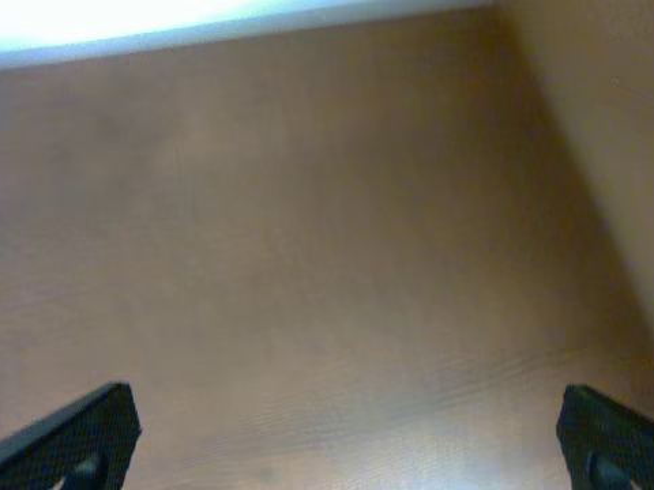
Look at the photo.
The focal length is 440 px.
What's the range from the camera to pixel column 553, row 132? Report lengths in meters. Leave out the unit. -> 0.444
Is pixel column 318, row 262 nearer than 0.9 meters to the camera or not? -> Yes.
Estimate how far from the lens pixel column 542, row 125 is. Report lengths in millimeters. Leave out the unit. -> 445
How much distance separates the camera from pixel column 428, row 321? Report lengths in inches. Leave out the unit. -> 14.9
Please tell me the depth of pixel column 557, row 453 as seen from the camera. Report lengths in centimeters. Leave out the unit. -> 36.0
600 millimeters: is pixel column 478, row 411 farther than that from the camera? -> No.
